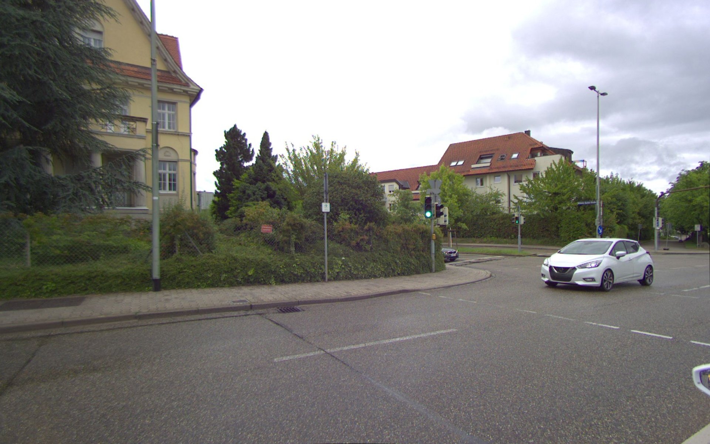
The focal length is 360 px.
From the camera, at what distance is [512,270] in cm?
1534

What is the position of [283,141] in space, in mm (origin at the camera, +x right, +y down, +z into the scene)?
(-3439, -3727, 16893)

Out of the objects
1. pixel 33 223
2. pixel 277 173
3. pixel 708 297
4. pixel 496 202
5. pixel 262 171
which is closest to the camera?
pixel 33 223

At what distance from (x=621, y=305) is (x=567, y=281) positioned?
3.65m

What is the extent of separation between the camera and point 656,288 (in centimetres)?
1007

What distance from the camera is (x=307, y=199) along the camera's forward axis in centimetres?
1306

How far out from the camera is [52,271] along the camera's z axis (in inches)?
296

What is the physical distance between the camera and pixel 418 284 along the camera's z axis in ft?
34.4

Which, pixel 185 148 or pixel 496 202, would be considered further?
pixel 496 202

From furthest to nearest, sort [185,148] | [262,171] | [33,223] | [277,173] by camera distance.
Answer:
[185,148]
[262,171]
[277,173]
[33,223]

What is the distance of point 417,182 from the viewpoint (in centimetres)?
5783

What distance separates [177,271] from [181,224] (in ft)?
3.53

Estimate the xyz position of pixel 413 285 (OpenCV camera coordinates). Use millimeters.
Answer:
(1589, 1643, 10317)

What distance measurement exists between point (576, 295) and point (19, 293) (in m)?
12.0

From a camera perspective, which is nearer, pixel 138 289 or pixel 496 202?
pixel 138 289

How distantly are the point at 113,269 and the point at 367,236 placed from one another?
25.1 feet

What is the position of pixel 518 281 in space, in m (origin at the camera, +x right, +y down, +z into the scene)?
(5.13, 1.73, 11.62)

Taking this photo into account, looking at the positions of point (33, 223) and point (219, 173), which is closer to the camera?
point (33, 223)

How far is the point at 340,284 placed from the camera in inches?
379

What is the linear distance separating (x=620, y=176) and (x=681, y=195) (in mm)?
13556

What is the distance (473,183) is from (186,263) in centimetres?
4620

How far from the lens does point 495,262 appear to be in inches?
810

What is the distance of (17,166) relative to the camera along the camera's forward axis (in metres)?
10.0
